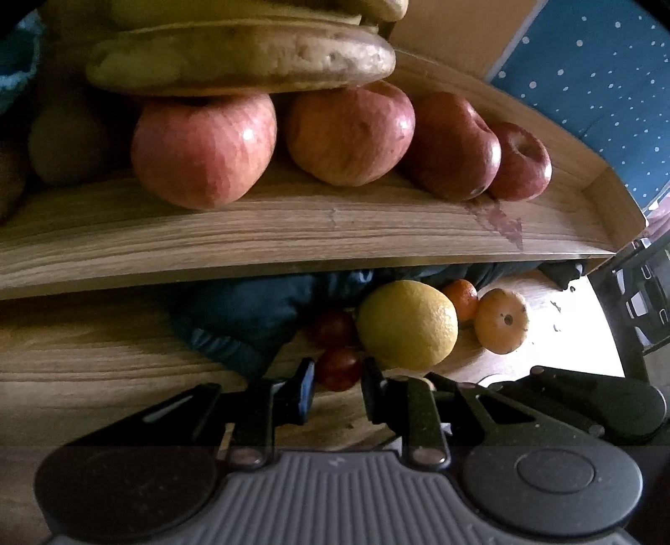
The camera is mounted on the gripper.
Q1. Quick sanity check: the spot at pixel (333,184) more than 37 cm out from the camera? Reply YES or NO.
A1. NO.

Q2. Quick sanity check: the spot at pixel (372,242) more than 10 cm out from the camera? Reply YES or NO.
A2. YES.

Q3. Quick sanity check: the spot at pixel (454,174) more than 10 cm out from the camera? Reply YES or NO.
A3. YES.

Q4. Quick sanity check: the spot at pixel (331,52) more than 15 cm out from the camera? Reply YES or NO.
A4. NO.

